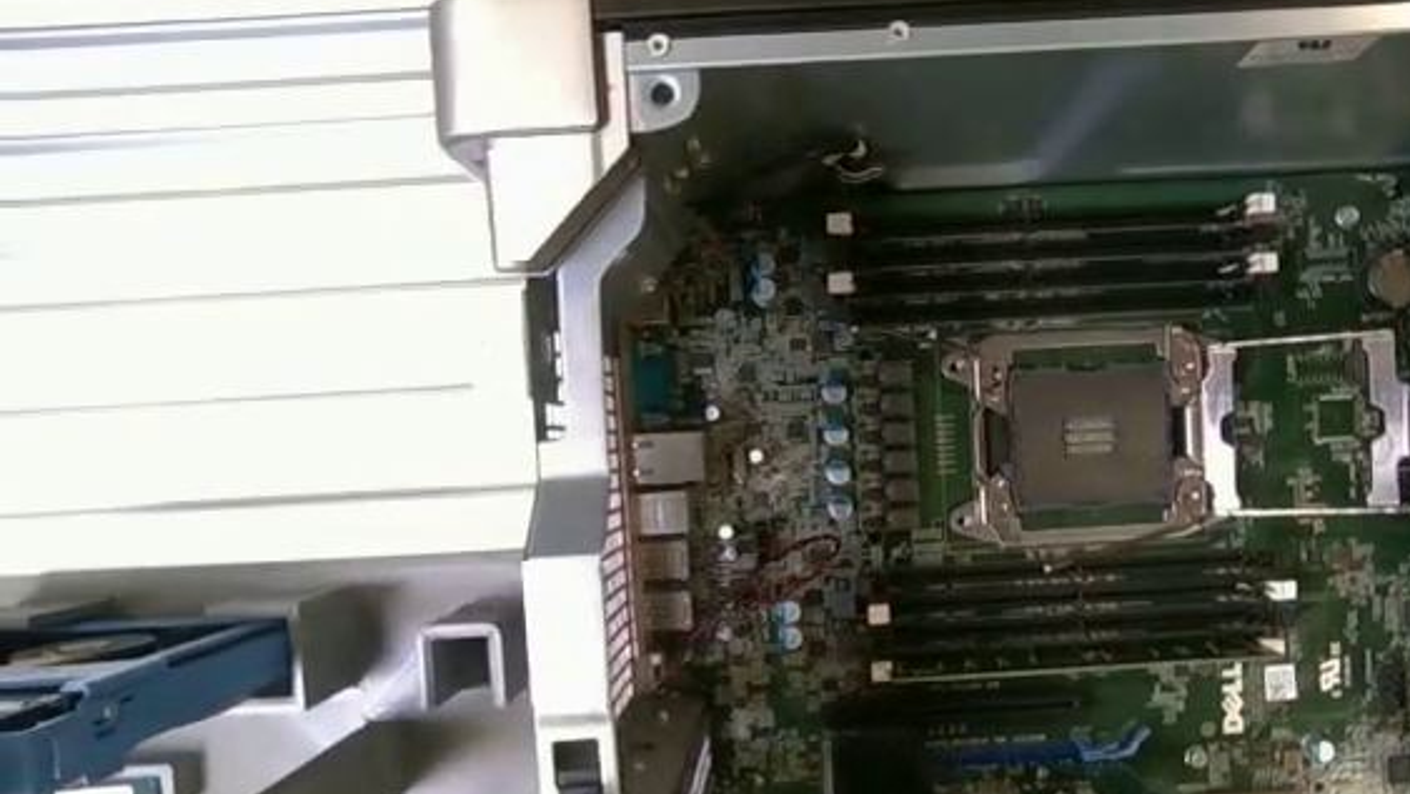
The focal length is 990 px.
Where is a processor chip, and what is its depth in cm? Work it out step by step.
Position in the image: (1088, 429)
Edges: (1009, 440), (1169, 432)
Size in pixels = sqrt((1169 - 1009)^2 + (440 - 432)^2) = 160 px
Real size: about 5.8 cm
Distance from the camera = focal length * real size / size in pixels = 990 * 5.8 / 160 = 35.9 cm
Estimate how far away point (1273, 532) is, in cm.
36.1
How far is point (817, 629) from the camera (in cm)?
35.9
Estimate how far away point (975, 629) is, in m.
0.355
